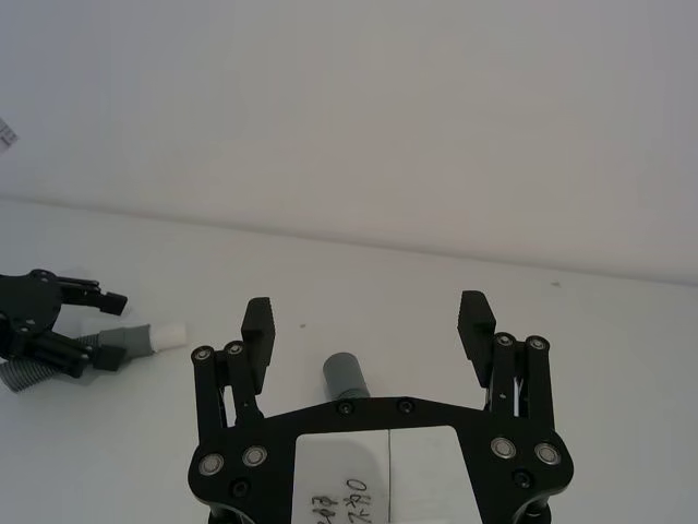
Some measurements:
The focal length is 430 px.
Q: Any idea how far the cuff at x=347, y=377 is from the surface at x=615, y=64? Use centimetres.
A: about 33.3 cm
Q: The cuff at x=347, y=377 is it farther from camera than the surface at x=404, y=120? Answer yes or no.
A: no
Q: Checking: how far is the surface at x=356, y=134 from my camera right now? Use centimetres.
A: about 42.5 cm
Q: Tell me if the surface at x=615, y=64 is nearer to the camera than 90 cm. Answer yes or no.
A: yes
Q: The surface at x=626, y=439 closer than the surface at x=430, y=167? Answer yes or no.
A: yes
Q: Measure the straight-line distance from the surface at x=225, y=501 to the surface at x=430, y=167. Use centimetres.
A: about 38.1 cm
